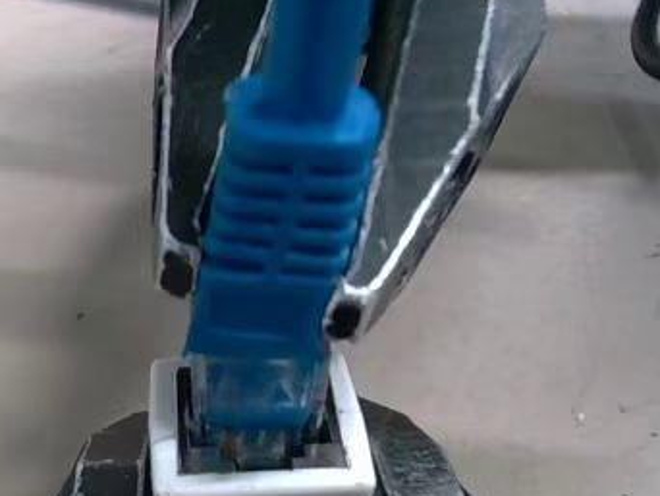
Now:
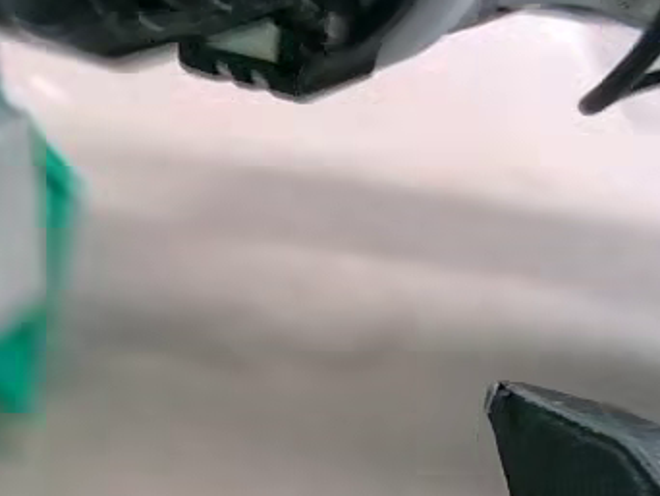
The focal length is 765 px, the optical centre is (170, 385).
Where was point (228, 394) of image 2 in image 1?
[59, 209]
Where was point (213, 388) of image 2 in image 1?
[33, 207]
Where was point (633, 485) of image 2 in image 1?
on the gripper
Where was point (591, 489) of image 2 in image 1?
on the gripper
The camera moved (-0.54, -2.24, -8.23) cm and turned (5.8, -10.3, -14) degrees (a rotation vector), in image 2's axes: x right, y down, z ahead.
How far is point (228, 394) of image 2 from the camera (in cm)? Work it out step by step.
In image 1: (59, 209)
Lens distortion: small
Without the rotation = (59, 209) rotated by (-5.8, 10.3, 14) degrees = (232, 285)
Parallax in y = 285 - 394 = -109 px
Pixels from centre = 285 - 385 = -100 px
Depth = (focal length * move down - pixels from centre * move ahead) / parallax = (765 * (-2.24) - (-100) * (-8.23)) / (-109) = (-1713.6 - 823) / (-109) = -2536.6 / (-109) = 23.3 cm
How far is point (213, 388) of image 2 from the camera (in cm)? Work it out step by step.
In image 1: (33, 207)
Lens distortion: small
Without the rotation = (33, 207) rotated by (-5.8, 10.3, 14) degrees = (208, 278)
Parallax in y = 278 - 388 = -110 px
Pixels from centre = 278 - 385 = -107 px
Depth = (focal length * move down - pixels from centre * move ahead) / parallax = (765 * (-2.24) - (-107) * (-8.23)) / (-110) = (-1713.6 - 880.61) / (-110) = -2594.21 / (-110) = 23.6 cm
